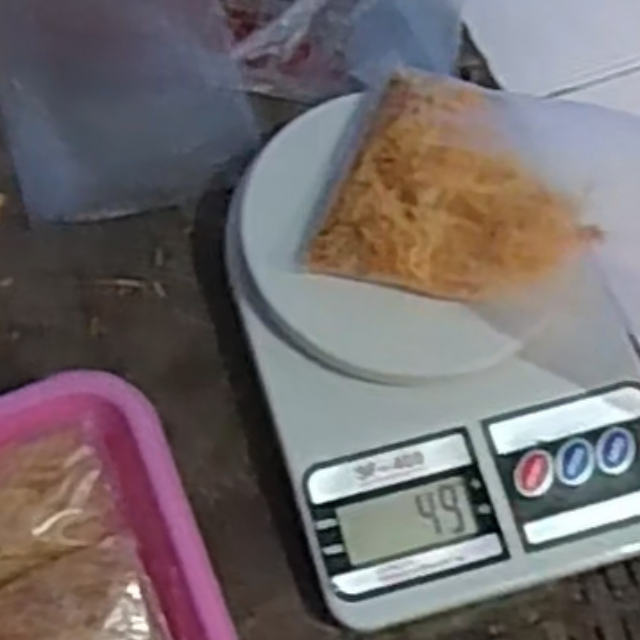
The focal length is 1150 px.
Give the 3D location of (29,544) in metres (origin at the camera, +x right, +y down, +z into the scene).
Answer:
(-0.092, 0.071, 0.362)

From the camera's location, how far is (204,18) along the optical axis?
474 millimetres

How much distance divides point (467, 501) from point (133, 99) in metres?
0.208

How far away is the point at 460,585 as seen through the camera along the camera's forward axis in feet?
1.265

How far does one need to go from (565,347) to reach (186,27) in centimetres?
20.3

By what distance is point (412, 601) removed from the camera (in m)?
0.382

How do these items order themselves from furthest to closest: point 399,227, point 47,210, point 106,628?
point 47,210, point 399,227, point 106,628

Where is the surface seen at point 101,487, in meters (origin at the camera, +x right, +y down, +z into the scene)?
(-0.071, 0.054, 0.370)

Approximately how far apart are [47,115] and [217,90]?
71 millimetres

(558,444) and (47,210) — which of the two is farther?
(47,210)

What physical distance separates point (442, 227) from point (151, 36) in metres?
0.164

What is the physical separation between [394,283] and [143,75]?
0.501 ft

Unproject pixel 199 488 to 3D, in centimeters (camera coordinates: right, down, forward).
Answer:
(-4.2, 5.8, 39.9)

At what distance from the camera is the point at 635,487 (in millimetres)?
400

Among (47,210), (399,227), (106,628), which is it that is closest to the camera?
(106,628)

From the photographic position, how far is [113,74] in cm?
46.5

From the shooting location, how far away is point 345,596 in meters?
0.376

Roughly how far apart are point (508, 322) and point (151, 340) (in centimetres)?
13.0

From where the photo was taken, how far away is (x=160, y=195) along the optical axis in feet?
1.474

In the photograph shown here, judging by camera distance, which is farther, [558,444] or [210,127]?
[210,127]

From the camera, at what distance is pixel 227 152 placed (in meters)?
0.457

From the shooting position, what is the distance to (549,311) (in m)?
0.403
